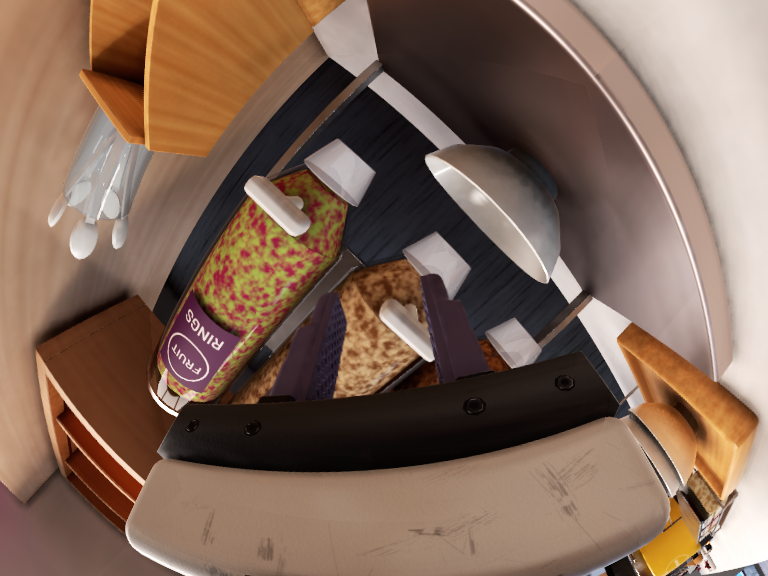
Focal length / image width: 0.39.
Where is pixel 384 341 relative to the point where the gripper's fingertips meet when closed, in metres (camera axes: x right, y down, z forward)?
(0.001, 0.038, 0.093)

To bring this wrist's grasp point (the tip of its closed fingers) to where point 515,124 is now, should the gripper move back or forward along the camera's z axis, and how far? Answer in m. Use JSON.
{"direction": "forward", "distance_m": 0.035}

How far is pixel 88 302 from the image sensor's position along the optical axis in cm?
42.0

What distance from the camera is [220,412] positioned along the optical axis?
6.6 centimetres

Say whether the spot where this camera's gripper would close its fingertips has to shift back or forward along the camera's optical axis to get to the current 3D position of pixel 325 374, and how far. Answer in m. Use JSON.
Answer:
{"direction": "back", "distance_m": 0.045}

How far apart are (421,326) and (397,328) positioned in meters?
0.020

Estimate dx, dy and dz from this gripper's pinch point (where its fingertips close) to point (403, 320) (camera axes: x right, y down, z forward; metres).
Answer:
(0.014, 0.015, 0.040)

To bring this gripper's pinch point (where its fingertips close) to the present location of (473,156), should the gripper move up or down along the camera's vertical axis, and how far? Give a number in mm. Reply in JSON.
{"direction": "up", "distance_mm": 100}

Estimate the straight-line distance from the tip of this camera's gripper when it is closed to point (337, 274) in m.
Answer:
0.206

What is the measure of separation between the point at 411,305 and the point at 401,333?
0.046m

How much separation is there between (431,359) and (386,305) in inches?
1.93

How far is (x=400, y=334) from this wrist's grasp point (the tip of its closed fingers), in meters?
0.051

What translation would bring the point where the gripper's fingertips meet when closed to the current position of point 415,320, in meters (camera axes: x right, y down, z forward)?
(0.023, 0.016, 0.052)

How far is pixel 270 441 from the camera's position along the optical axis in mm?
56

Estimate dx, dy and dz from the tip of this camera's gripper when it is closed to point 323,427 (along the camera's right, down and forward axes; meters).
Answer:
(-0.012, 0.024, -0.094)

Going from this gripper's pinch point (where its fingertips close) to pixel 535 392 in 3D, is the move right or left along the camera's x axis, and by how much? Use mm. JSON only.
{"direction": "right", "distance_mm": 33}

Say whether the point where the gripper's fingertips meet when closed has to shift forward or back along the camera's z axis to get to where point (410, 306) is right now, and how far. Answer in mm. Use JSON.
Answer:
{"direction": "forward", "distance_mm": 82}

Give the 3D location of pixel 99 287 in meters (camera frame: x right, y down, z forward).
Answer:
(-0.614, -0.001, 0.436)

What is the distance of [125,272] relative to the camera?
19.97 inches

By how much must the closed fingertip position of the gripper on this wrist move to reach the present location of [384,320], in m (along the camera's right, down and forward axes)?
(0.001, 0.015, 0.041)
